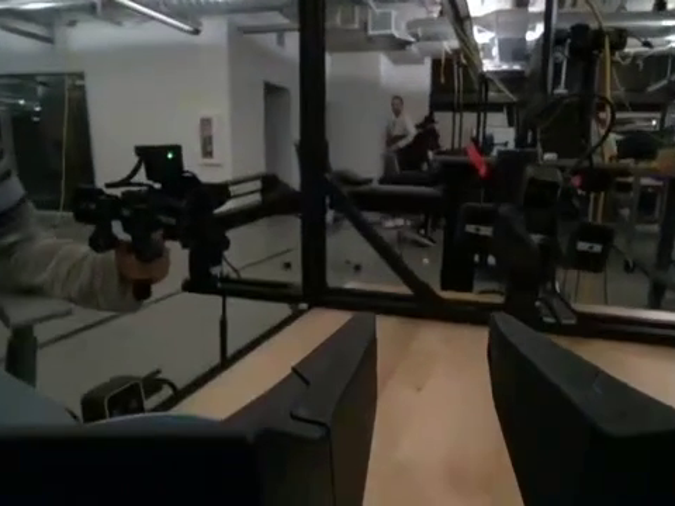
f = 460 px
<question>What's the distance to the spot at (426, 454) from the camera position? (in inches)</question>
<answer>Roughly 16.4 in from the viewpoint.</answer>
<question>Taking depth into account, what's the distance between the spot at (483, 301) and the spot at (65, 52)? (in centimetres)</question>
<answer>They're about 624.0 cm apart.</answer>
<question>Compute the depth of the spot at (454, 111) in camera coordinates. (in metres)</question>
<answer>It's roughly 4.746 m from the lens.</answer>
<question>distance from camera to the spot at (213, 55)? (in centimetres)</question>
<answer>Estimated at 549.1 cm.</answer>
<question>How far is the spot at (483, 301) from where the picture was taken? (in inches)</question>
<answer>Estimated at 31.4 in.</answer>
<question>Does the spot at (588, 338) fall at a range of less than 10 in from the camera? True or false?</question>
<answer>False</answer>
